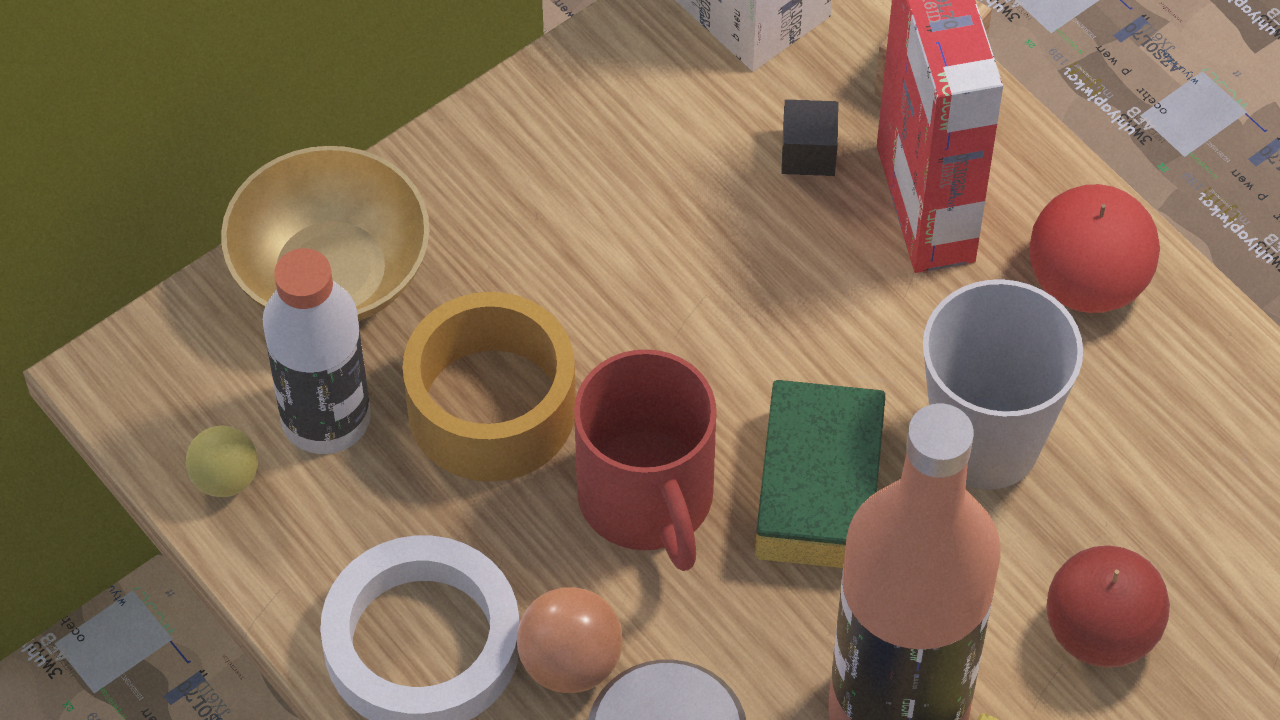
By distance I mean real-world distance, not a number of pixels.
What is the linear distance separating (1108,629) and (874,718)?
0.454ft

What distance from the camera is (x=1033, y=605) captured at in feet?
6.084

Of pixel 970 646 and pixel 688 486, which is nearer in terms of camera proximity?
pixel 970 646

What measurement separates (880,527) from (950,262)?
0.363 m

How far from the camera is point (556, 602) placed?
179.5cm

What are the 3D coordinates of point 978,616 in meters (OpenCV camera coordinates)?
(0.167, 0.127, 1.671)

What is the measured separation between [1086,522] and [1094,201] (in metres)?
0.183

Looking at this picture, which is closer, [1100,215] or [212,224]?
[1100,215]

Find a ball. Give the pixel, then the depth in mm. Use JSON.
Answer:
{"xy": [221, 461], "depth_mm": 1858}

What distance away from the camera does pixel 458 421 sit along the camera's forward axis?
185.9cm

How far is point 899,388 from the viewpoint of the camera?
1925 millimetres

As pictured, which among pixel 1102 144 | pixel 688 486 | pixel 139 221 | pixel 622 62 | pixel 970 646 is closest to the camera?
pixel 970 646

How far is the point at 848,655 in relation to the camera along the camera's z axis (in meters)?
1.724

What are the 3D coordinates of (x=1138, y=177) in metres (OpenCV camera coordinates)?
(0.446, -0.163, 3.028)

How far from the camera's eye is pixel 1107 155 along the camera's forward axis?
9.974 ft

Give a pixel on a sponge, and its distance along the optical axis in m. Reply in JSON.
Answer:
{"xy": [817, 469], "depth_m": 1.859}

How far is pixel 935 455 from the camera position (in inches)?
61.33

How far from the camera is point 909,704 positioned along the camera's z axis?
1.729 m

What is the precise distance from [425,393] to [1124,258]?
0.399 m
